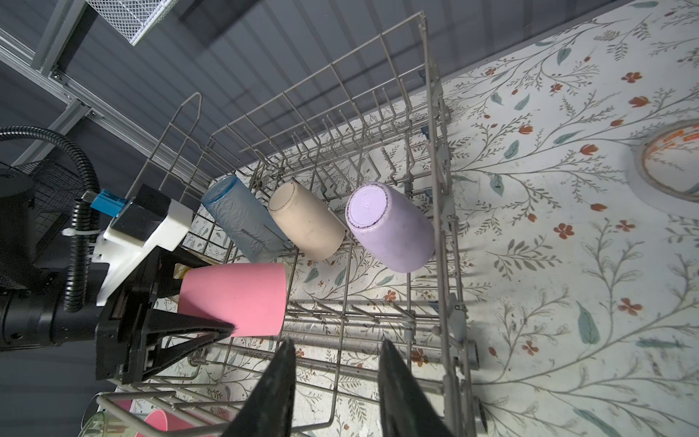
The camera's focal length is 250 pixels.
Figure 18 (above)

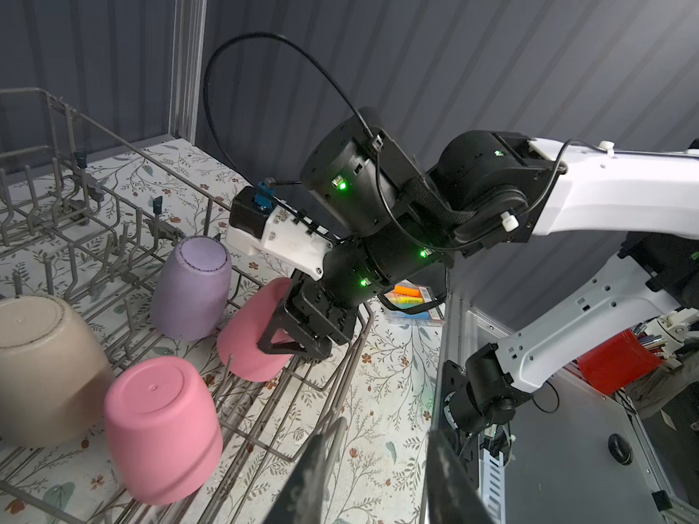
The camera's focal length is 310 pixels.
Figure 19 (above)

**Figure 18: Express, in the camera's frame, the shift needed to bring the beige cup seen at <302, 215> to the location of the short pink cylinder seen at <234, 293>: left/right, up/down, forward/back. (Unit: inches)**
left: 2.3, down: 2.9, back: 2.9

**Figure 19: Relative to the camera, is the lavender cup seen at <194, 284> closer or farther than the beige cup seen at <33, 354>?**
farther

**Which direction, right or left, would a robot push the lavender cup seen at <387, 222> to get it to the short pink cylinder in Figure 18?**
left

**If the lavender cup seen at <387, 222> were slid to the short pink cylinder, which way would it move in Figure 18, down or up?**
down

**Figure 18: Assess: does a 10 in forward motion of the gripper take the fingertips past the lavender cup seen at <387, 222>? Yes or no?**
yes

